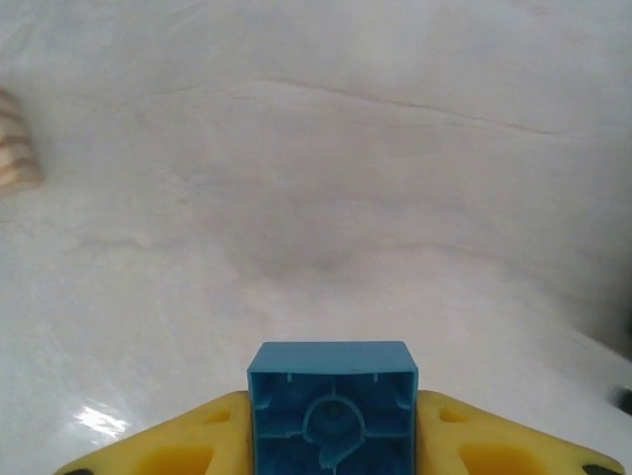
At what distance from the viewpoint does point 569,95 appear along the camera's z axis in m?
0.15

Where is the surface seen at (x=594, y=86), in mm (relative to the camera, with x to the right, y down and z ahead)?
(95, -51, 153)

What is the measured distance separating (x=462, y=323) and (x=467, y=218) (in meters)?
0.04

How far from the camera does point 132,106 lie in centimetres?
14.5

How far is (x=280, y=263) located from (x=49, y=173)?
0.08 m

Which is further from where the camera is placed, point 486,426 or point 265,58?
point 265,58

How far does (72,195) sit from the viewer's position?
0.14 metres

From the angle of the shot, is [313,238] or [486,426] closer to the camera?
[486,426]

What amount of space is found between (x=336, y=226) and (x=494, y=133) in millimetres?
62

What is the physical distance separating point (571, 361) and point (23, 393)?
183 millimetres

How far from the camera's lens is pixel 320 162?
0.15m

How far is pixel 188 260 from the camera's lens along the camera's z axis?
0.484 feet

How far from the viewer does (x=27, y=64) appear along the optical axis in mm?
142

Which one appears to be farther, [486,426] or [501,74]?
[501,74]

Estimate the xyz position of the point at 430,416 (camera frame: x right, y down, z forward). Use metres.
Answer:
(0.020, 0.030, 0.076)

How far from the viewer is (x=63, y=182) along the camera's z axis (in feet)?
0.47

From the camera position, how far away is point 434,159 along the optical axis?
151 mm

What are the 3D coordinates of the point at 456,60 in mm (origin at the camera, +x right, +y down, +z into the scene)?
(46, -58, 150)

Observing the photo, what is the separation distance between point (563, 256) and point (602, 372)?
1.76 inches

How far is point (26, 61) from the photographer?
0.14m

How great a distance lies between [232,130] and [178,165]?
0.02m
